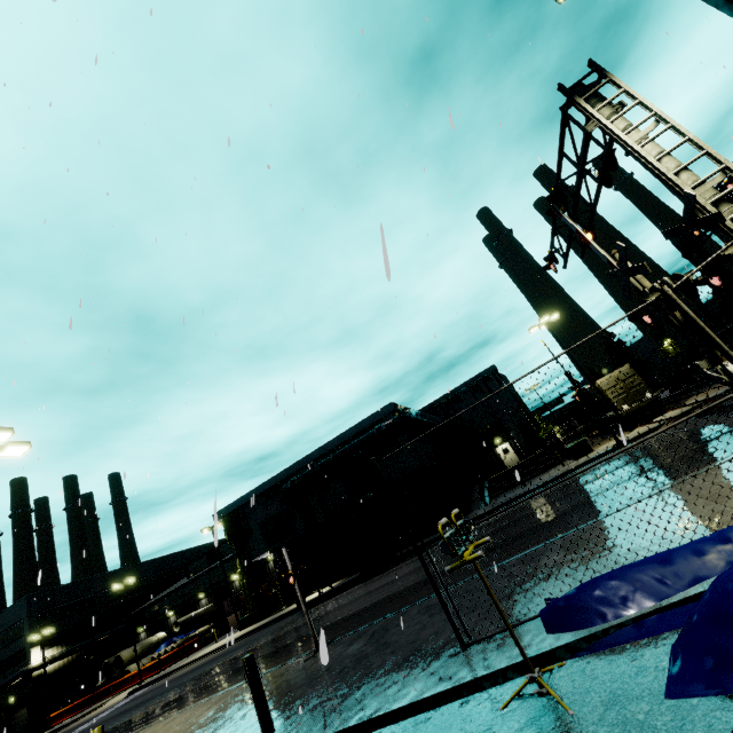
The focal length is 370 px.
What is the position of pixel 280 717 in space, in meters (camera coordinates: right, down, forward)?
(-1.58, 6.41, 6.69)

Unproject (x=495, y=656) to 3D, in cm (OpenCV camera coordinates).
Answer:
(167, 377, 476)

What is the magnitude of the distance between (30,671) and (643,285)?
68599mm

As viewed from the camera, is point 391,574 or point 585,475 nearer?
point 585,475

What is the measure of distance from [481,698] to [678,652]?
2271 millimetres

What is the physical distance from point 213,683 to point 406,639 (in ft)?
46.2

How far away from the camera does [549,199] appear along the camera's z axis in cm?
1164

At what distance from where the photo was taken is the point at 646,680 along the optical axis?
3.28 m

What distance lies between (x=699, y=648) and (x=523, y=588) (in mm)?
4006

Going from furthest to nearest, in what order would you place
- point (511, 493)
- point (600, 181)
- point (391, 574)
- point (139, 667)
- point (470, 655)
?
point (139, 667)
point (511, 493)
point (391, 574)
point (600, 181)
point (470, 655)

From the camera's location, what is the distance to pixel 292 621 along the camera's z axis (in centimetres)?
2303

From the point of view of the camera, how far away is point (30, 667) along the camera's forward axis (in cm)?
4309

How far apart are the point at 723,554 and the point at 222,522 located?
40023 millimetres

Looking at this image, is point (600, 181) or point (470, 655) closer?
point (470, 655)

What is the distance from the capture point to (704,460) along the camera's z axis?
385 inches

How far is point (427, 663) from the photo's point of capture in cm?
564

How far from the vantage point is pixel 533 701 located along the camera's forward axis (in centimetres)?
380

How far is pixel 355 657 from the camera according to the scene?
25.6 ft

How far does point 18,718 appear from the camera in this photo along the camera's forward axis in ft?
144

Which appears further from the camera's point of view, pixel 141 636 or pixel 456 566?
pixel 141 636

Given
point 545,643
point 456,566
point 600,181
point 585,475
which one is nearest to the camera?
point 456,566

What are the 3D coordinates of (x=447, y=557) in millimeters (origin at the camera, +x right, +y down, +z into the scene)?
(3580, 8455, 16250)

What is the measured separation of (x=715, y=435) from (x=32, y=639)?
6972 centimetres
